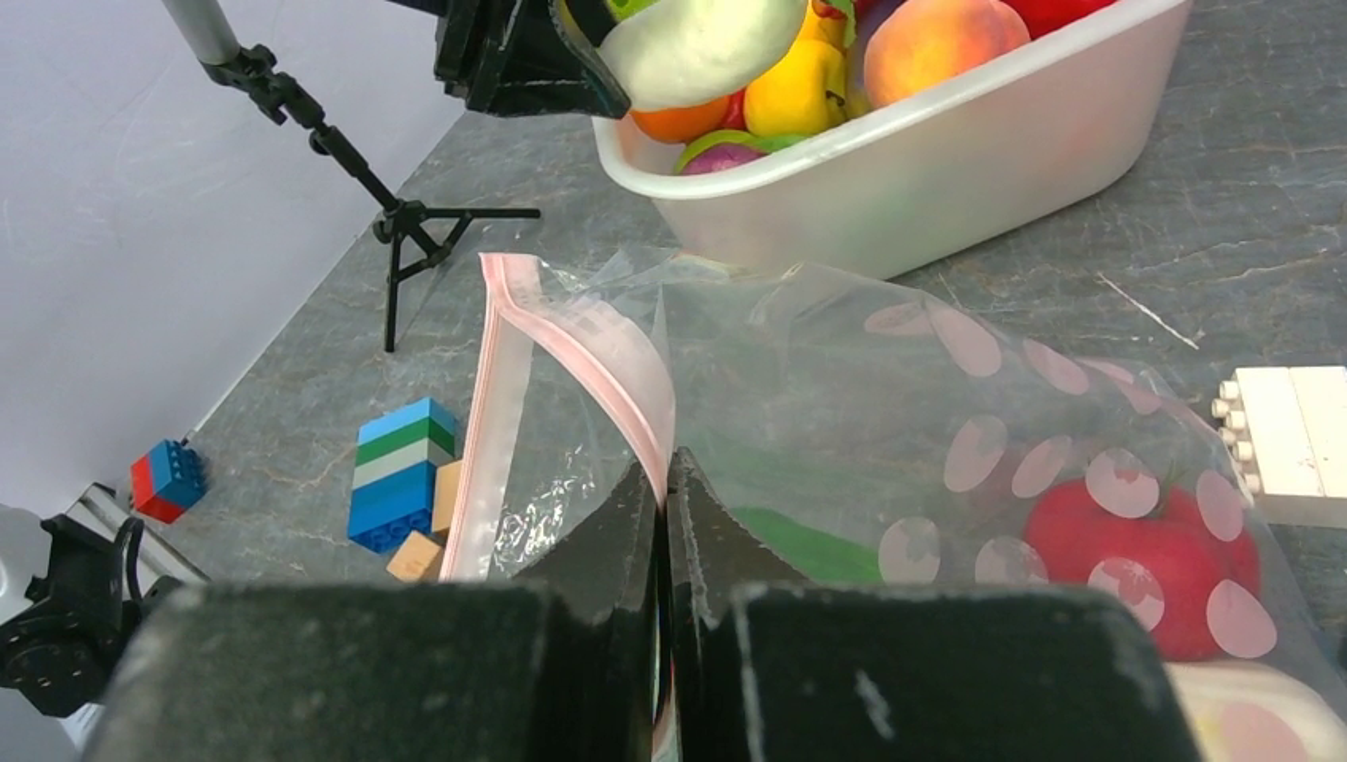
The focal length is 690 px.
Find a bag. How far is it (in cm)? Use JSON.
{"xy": [923, 451], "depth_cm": 30.2}
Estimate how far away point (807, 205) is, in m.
0.360
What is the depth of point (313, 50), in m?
0.750
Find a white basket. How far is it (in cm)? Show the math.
Position in the image: (1017, 138)
Endpoints: (665, 216), (1159, 103)
Apparent span = sqrt((1159 - 665)**2 + (216 - 103)**2) = 507 px
Real span ~ 28.1 cm
Depth = focal length * real span / apparent span = 690 * 28.1 / 507 = 38.2 cm
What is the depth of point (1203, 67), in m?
0.456
